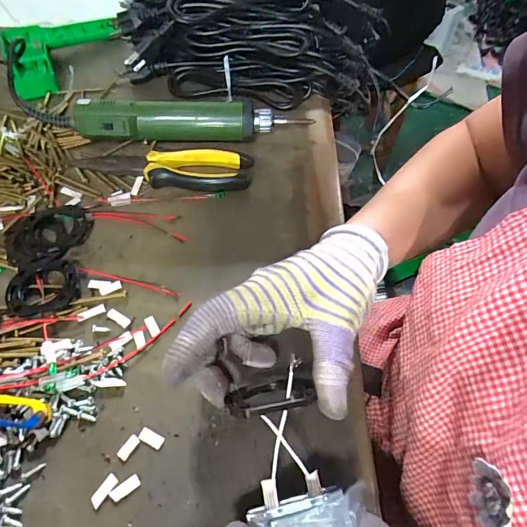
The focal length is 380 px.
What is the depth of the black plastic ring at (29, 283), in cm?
32.4
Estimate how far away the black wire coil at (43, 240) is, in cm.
35.7
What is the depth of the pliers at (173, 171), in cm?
39.5
